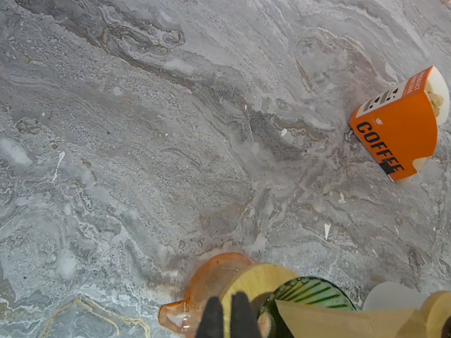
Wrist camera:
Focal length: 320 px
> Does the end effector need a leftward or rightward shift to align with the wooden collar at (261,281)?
Easy: right.
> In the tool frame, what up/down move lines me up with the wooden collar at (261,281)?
Move 130 mm down.
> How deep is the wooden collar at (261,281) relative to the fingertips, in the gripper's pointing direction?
Approx. 118 mm.
